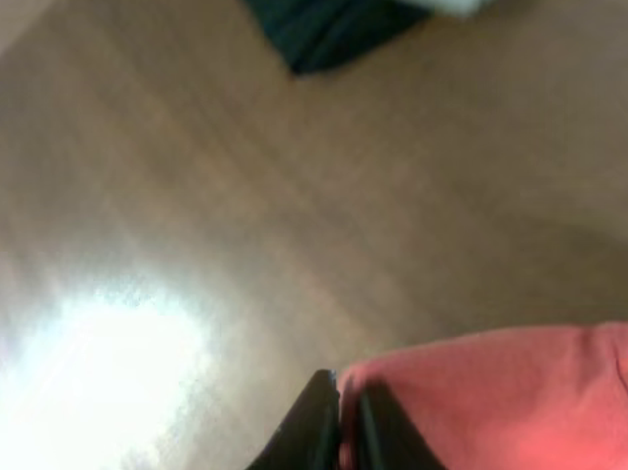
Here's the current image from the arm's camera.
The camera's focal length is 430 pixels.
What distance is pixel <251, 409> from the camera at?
Pixel <251, 409> sits about 28.8 cm away.

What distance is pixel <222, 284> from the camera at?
It's about 32.8 cm away.

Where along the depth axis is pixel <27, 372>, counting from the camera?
I'd say 37.2 cm.

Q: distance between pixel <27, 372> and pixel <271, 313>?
Somewhere around 22.4 cm.

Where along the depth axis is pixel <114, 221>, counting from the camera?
About 39.3 cm.

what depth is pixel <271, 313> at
Approximately 30.6 cm.

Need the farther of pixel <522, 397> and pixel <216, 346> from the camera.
My answer is pixel <216, 346>.

